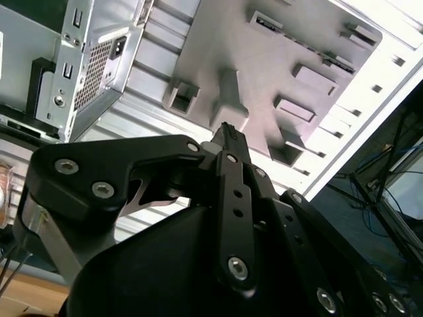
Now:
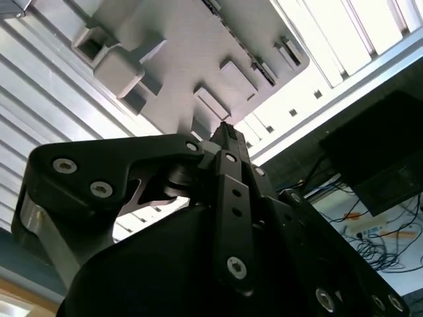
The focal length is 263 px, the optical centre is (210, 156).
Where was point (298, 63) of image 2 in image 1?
[372, 43]
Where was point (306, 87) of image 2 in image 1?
[386, 60]
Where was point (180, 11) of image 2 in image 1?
[244, 41]
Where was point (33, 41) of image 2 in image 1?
[132, 113]
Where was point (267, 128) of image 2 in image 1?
[353, 113]
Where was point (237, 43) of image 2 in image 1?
[305, 48]
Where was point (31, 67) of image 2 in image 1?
[135, 133]
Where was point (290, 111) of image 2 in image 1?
[373, 88]
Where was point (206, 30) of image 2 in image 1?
[271, 48]
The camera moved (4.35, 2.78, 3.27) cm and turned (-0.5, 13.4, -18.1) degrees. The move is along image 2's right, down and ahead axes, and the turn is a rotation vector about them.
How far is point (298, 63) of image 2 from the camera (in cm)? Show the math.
Match in image 1: (372, 43)
Lens distortion: small
Corrected for the turn = (372, 43) rotated by (0.5, -13.4, 18.1) degrees = (321, 94)
Shift in y = 94 - 63 = 31 px
Pixels from centre = 94 - 156 = -62 px
Depth = (focal length * move down - pixels from centre * move ahead) / shift = (263 * 2.78 - (-62) * 3.27) / 31 = (731.14 - (-202.74)) / 31 = 933.88 / 31 = 30.1 cm
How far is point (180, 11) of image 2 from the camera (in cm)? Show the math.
Match in image 1: (244, 41)
Lens distortion: small
Corrected for the turn = (244, 41) rotated by (0.5, -13.4, 18.1) degrees = (217, 47)
Shift in x = 217 - 180 = 37 px
Pixels from centre = 217 - 210 = 7 px
Depth = (focal length * move right - pixels from centre * move ahead) / shift = (263 * 4.35 - 7 * 3.27) / 37 = (1144.05 - 22.89) / 37 = 1121.16 / 37 = 30.3 cm
